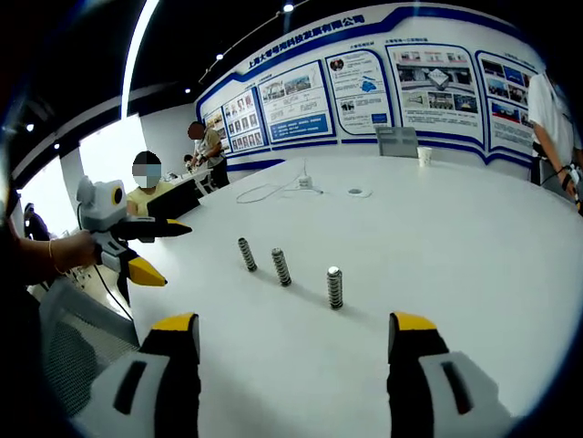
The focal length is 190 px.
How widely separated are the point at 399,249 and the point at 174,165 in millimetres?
4915

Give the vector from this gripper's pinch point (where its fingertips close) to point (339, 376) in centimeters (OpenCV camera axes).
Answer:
(3.7, 7.7, 0.8)

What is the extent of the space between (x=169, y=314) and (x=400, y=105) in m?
2.31

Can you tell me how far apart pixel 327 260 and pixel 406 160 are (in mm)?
834

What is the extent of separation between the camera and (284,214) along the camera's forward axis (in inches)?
18.69

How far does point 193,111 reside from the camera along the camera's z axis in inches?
148.92

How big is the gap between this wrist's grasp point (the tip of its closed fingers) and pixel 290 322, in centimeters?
9.3

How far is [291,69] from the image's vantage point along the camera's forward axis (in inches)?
78.30

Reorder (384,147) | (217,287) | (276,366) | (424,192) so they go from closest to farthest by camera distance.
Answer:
(276,366), (217,287), (424,192), (384,147)

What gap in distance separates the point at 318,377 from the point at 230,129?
407.1cm

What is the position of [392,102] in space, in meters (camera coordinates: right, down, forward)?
(1.035, -1.311, 1.538)

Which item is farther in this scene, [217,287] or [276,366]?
[217,287]

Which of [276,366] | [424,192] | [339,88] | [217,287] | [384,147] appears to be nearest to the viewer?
[276,366]

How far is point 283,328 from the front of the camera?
19.6 cm

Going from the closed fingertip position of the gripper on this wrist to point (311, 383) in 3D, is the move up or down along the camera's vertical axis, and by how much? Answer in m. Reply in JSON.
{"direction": "down", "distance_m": 0.083}

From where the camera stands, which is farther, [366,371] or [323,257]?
[323,257]

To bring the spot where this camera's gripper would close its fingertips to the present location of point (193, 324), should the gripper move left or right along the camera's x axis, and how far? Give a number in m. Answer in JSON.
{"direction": "left", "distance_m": 0.066}

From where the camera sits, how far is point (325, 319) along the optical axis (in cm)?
19.7

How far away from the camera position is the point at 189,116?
3.75 metres

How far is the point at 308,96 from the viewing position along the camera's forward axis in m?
2.10

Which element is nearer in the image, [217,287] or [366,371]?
[366,371]

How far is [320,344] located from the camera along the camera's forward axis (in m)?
0.17

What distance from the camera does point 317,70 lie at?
5.934 feet

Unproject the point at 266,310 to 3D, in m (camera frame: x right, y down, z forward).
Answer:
(-0.036, 0.107, 0.224)

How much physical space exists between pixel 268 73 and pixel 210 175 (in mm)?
1791

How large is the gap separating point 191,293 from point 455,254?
43.4cm

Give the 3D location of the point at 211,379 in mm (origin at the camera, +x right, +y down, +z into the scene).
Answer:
(-88, 163, 140)
